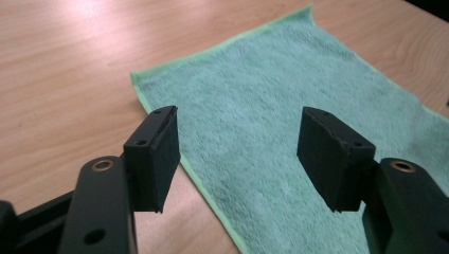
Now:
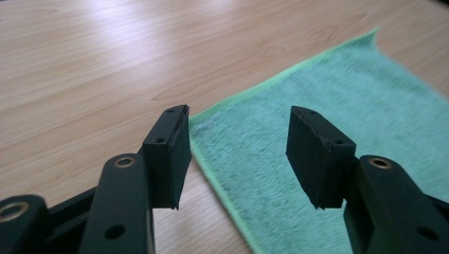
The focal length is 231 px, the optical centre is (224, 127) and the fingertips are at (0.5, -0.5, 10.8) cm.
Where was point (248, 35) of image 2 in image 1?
[201, 11]
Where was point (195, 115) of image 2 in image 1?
[142, 71]
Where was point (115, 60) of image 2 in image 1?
[74, 33]
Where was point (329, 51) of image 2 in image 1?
[271, 23]
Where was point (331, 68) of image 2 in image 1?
[273, 37]
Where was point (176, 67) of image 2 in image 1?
[133, 38]
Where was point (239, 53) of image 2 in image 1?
[192, 26]
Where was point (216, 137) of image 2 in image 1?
[163, 90]
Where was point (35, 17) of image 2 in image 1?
out of view
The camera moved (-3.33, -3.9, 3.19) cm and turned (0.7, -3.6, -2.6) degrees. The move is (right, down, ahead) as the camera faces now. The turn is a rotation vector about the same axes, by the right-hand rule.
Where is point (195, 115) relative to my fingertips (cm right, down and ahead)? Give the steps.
Same point in image 1: (142, 71)
Lens distortion: small
Corrected for the turn = (142, 71) rotated by (-0.7, 3.6, 2.6) degrees = (161, 72)
Parallax in y = 72 − 115 = -43 px
Pixels from centre = 72 − 127 = -55 px
Depth = (focal length × move down − pixels from centre × move ahead) ÷ parallax = (231 × (-3.9) − (-55) × 3.19) ÷ (-43) = (-900.9 − (-175.45)) ÷ (-43) = -725.45 ÷ (-43) = 16.9 cm
Right of the camera = (x − centre x) × depth ÷ focal length = (195 − 224) × 16.9 ÷ 231 = -2.1 cm
Down from the camera = (y − centre y) × depth ÷ focal length = (115 − 127) × 16.9 ÷ 231 = -0.9 cm
Offset = (right, down, depth) − fingertips = (-2.1, -0.9, 16.9) − (0.5, -0.5, 10.8) = (-2.6, -0.4, 6.1) cm
Between the fingers? no
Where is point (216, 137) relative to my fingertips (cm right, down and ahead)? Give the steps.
Same point in image 1: (163, 90)
Lens distortion: small
Corrected for the turn = (163, 90) rotated by (-0.7, 3.6, 2.6) degrees = (180, 91)
Parallax in y = 91 − 137 = -46 px
Pixels from centre = 91 − 127 = -36 px
Depth = (focal length × move down − pixels from centre × move ahead) ÷ parallax = (231 × (-3.9) − (-36) × 3.19) ÷ (-46) = (-900.9 − (-114.84)) ÷ (-46) = -786.06 ÷ (-46) = 17.1 cm
Right of the camera = (x − centre x) × depth ÷ focal length = (216 − 224) × 17.1 ÷ 231 = -0.6 cm
Down from the camera = (y − centre y) × depth ÷ focal length = (137 − 127) × 17.1 ÷ 231 = 0.7 cm
Offset = (right, down, depth) − fingertips = (-0.6, 0.7, 17.1) − (0.5, -0.5, 10.8) = (-1.1, 1.2, 6.3) cm
Between the fingers? no
